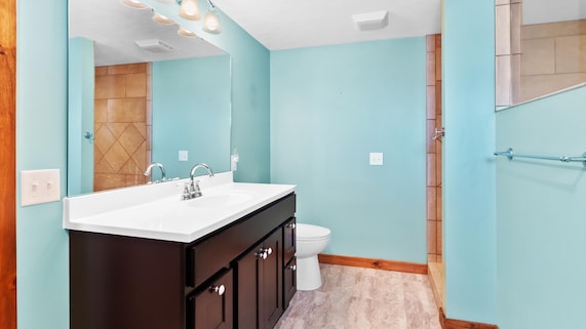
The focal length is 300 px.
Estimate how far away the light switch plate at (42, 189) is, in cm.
105.2
